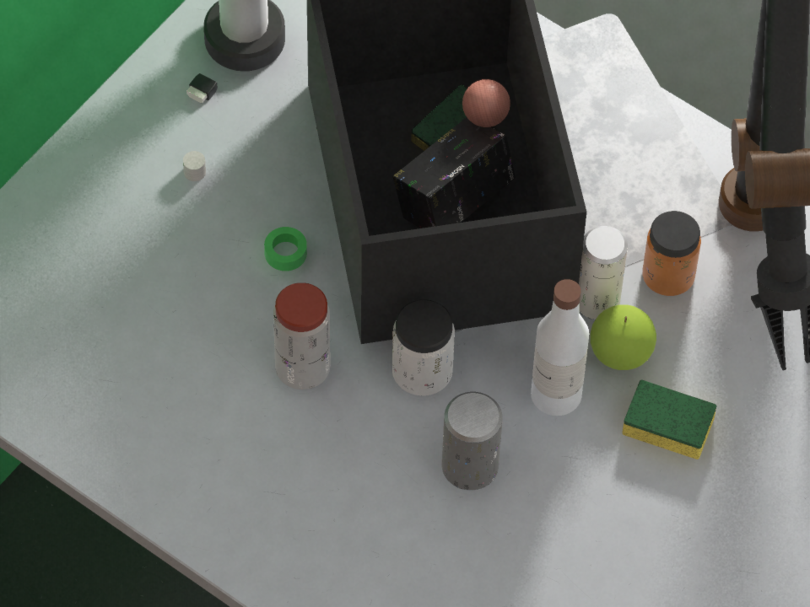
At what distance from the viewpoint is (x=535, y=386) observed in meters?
3.868

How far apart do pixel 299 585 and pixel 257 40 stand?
0.739 m

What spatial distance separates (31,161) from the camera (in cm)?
406.8

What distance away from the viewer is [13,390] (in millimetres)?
3899

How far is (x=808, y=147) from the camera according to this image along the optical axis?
4702mm

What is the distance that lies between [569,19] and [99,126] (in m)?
1.000

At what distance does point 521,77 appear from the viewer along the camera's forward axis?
13.296ft

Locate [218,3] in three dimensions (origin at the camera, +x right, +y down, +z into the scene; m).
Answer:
(-0.233, -0.375, 4.154)

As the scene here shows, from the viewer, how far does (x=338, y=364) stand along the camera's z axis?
3.925 meters

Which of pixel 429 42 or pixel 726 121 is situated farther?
pixel 726 121

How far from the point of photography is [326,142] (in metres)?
3.992

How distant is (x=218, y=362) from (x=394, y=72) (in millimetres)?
458

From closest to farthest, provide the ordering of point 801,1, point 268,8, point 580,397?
1. point 801,1
2. point 580,397
3. point 268,8

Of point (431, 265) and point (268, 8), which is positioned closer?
point (431, 265)

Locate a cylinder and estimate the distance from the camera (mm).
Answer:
(194,166), 4037 mm

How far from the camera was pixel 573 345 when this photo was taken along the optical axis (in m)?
3.768

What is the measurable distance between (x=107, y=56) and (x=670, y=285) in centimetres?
83.7

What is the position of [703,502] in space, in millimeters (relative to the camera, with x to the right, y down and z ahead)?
(344, 230, 3835)
